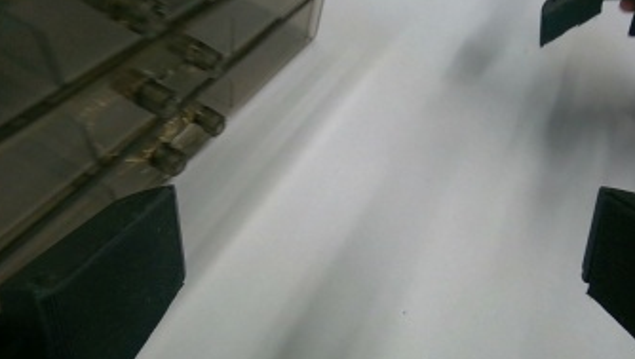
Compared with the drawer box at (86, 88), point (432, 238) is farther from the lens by 7.6 centimeters.
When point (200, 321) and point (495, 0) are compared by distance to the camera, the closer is point (200, 321).
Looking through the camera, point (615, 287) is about 7.5 centimeters away.
